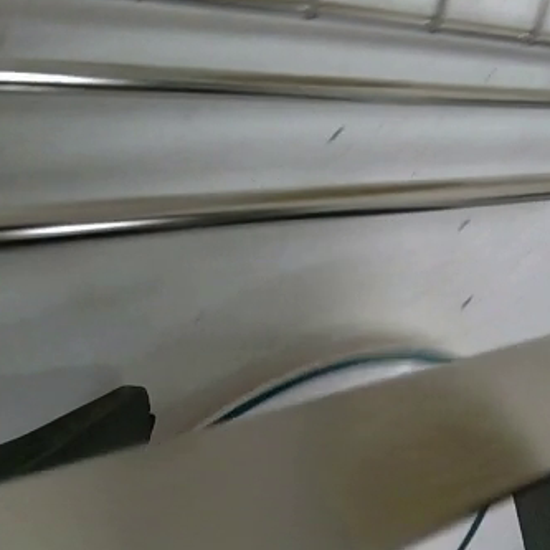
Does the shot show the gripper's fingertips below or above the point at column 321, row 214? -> below
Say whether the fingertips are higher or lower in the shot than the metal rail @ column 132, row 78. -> lower
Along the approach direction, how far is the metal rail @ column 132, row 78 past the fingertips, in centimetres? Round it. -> approx. 3 cm
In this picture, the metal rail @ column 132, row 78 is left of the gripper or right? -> left
